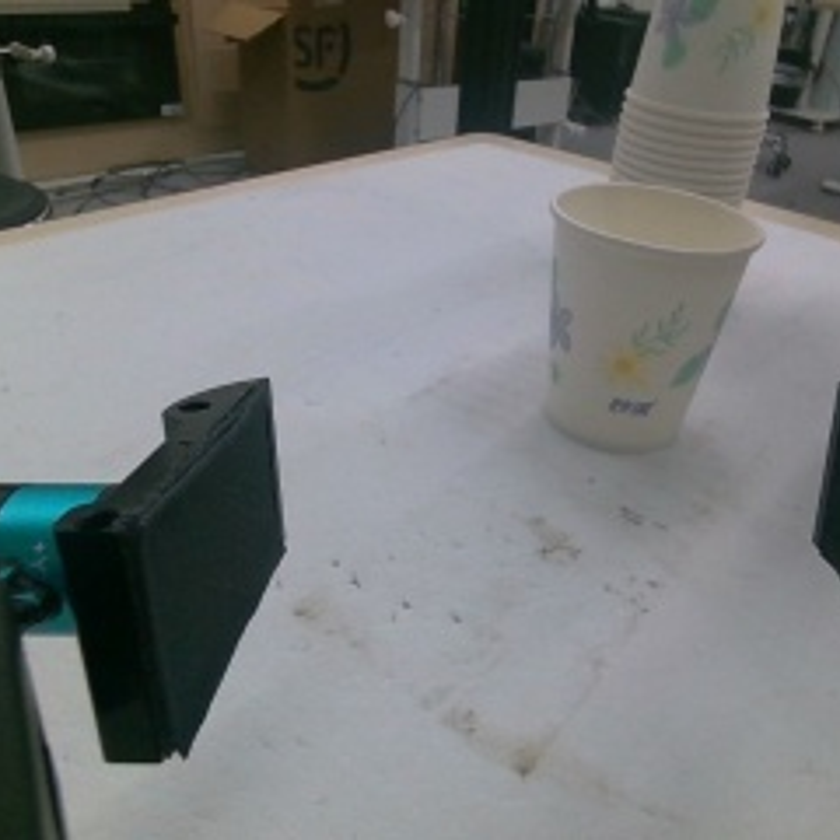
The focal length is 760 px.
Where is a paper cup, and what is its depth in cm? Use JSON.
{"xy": [708, 57], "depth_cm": 34.5}
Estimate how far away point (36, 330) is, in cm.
31.3
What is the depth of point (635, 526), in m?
0.244
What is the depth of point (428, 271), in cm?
40.7
